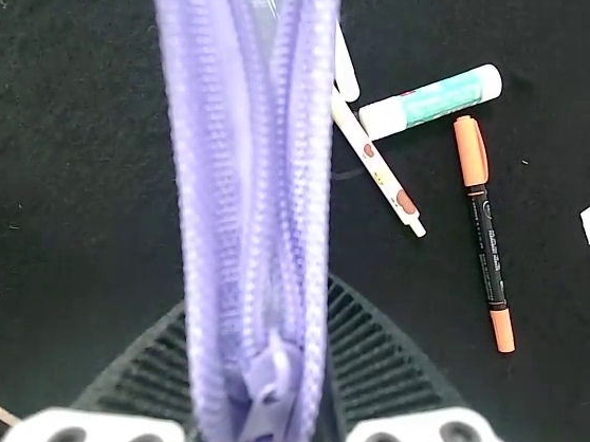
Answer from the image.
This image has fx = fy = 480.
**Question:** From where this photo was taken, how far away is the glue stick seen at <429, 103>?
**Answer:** Along the camera's viewing axis, the glue stick seen at <429, 103> is 10.3 inches out.

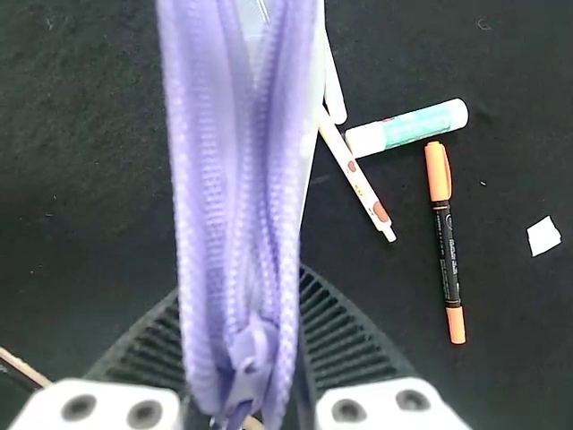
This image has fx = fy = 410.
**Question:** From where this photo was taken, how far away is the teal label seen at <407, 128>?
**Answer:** Along the camera's viewing axis, the teal label seen at <407, 128> is 10.5 inches out.

